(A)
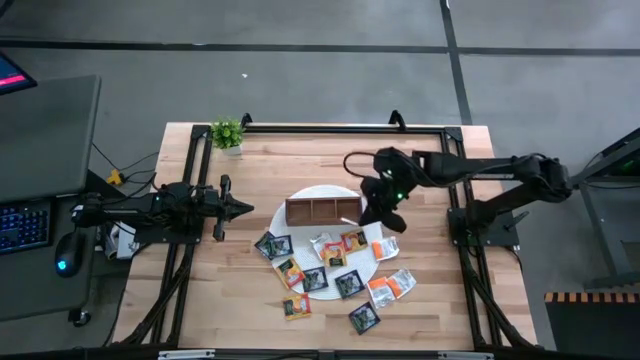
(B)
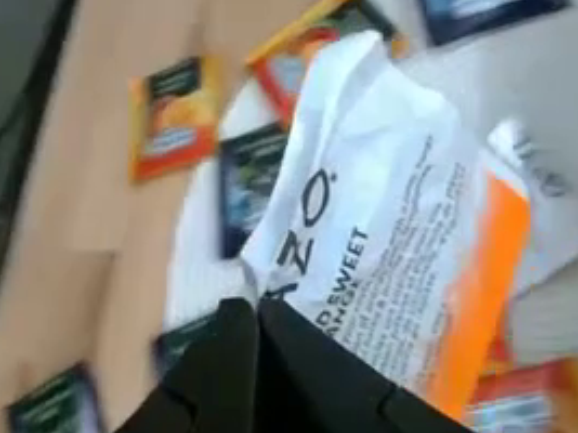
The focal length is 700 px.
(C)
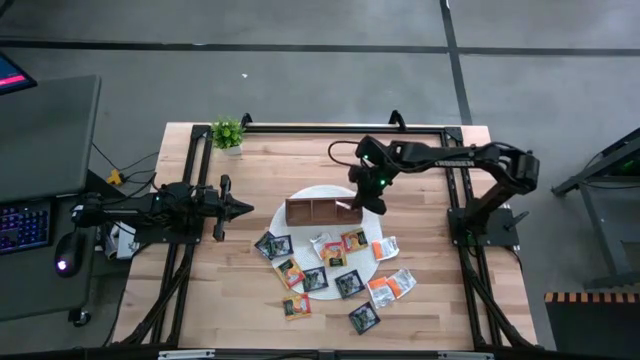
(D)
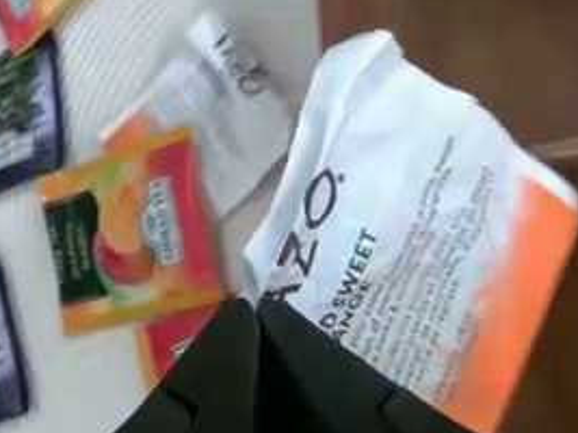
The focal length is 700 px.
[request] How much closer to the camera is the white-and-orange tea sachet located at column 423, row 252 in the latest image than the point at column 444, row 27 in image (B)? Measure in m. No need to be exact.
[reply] 0.23 meters
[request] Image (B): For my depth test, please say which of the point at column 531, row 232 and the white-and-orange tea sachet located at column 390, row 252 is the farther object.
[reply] the point at column 531, row 232
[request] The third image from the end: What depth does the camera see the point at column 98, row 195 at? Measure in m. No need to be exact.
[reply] about 0.44 meters
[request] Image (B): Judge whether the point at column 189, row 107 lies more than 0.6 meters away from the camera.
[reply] nope
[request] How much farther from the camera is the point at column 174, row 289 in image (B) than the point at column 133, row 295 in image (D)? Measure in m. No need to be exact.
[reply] 0.12 meters
